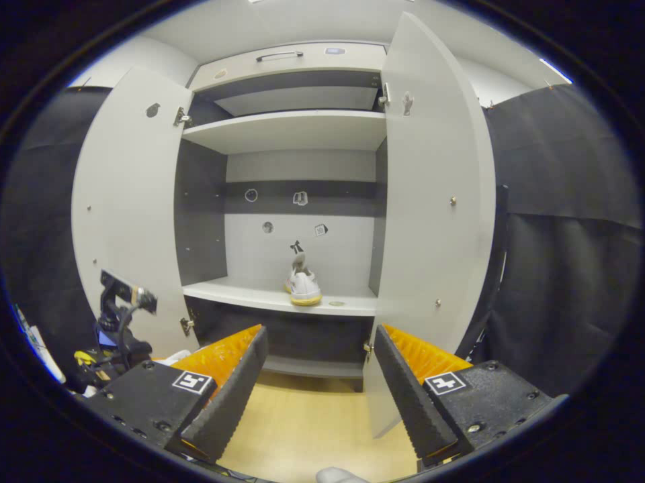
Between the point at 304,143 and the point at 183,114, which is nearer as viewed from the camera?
the point at 183,114

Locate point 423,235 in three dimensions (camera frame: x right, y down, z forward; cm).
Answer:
(11.4, -0.9, 22.4)

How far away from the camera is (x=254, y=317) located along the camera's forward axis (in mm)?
679

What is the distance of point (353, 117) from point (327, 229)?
0.40 meters

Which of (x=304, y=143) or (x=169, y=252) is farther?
(x=304, y=143)

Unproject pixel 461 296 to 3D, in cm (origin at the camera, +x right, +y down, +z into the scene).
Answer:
(10.9, 4.8, 13.7)

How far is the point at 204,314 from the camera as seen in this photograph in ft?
1.75

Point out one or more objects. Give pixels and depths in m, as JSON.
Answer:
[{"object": "cabinet", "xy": [290, 135], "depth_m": 0.492}]

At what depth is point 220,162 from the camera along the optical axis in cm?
61.8

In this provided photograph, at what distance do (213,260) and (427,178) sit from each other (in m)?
0.65

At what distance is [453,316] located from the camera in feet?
0.48

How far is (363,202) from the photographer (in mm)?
659

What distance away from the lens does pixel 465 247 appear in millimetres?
141

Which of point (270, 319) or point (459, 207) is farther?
point (270, 319)

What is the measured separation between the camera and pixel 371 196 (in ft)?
2.14

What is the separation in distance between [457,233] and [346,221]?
20.67 inches

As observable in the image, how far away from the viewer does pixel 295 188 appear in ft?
2.19

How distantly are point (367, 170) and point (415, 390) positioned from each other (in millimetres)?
669
